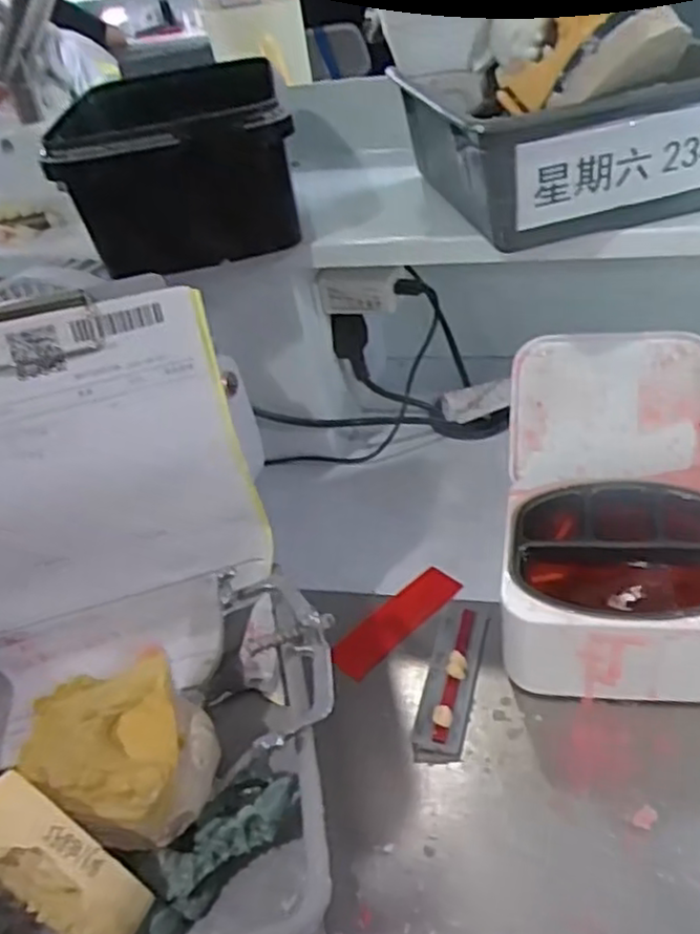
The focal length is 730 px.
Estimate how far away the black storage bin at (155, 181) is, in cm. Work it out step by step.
Endpoints: (44, 173), (294, 130)
Physical size: about 14.6 cm
Size in pixels = sqrt((294 - 44)^2 + (173 - 130)^2) = 254 px
Depth = focal length * physical size / size in pixels = 730 * 14.6 / 254 = 42.0 cm
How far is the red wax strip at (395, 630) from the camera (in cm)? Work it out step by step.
Endpoints: (339, 670), (447, 574)
Physical size: about 7.8 cm
Size in pixels = sqrt((447 - 339)^2 + (670 - 574)^2) = 144 px
Depth = focal length * physical size / size in pixels = 730 * 7.8 / 144 = 39.5 cm
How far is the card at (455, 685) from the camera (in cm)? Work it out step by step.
Endpoints: (467, 605), (432, 763)
Physical size: about 7.9 cm
Size in pixels = sqrt((467 - 432)^2 + (763 - 605)^2) = 162 px
Depth = focal length * physical size / size in pixels = 730 * 7.9 / 162 = 35.6 cm
